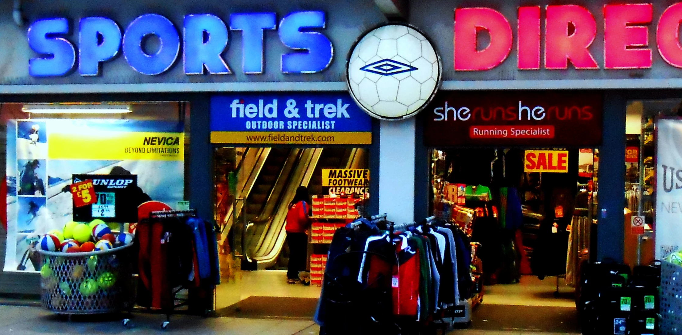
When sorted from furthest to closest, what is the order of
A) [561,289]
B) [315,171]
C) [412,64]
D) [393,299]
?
[315,171]
[561,289]
[412,64]
[393,299]

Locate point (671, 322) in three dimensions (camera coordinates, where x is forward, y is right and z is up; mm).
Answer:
(9438, 3294, -1542)

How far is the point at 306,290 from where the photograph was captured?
44.2 ft

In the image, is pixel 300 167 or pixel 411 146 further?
pixel 300 167

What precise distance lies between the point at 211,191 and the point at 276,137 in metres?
1.08

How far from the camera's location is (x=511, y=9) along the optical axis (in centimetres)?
1028

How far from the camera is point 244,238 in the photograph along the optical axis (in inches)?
607

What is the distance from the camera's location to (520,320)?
11093 millimetres

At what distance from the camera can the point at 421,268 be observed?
30.0ft

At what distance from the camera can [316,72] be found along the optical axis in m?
10.9

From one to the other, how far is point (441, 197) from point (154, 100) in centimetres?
430

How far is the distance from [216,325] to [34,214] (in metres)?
3.24

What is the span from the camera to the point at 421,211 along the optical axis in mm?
10823

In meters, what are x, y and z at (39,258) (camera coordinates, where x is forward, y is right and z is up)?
(12.29, -3.82, -1.14)

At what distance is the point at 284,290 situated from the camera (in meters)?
13.5

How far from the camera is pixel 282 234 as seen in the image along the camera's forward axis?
16.1 meters

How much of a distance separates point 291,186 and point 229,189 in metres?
2.14

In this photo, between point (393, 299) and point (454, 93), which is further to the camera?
point (454, 93)

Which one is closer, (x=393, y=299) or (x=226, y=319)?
(x=393, y=299)

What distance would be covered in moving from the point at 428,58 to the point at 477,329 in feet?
10.0

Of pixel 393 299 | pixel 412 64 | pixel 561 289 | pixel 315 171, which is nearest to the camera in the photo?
pixel 393 299

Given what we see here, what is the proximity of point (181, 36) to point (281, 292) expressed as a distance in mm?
3996

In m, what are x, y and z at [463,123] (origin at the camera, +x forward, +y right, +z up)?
(10.58, 1.38, 0.50)
